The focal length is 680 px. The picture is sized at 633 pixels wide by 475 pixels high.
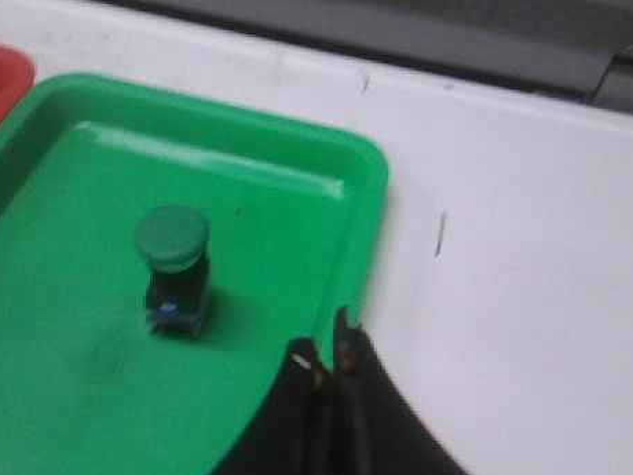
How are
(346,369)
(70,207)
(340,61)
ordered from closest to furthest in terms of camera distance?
(346,369) < (70,207) < (340,61)

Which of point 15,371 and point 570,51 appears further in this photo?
point 570,51

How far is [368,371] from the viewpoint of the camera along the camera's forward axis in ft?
0.322

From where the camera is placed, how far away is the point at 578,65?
1.772 feet

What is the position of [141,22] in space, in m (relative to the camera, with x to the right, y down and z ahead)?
(-0.151, -0.185, 0.578)

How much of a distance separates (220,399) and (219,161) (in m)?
0.182

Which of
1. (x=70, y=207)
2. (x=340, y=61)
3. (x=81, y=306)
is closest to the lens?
(x=81, y=306)

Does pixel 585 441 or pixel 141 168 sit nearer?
pixel 585 441

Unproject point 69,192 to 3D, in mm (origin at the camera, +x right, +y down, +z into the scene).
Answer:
(-165, -31, 454)

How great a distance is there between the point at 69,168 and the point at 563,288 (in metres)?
0.340

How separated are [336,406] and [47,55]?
1.730 ft

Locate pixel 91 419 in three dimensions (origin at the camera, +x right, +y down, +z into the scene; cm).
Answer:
(-11.7, 9.4, 36.0)

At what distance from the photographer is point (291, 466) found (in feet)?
0.250

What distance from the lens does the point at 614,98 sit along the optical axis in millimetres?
554

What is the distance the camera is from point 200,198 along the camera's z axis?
461mm

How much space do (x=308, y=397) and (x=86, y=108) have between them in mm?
444

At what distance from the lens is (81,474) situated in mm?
341

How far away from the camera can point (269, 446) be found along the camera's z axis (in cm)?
8.0

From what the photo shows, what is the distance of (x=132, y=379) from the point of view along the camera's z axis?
0.376m

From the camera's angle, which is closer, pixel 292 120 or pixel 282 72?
pixel 292 120

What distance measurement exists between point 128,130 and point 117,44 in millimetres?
109

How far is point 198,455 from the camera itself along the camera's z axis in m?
0.352

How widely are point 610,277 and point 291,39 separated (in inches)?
12.69
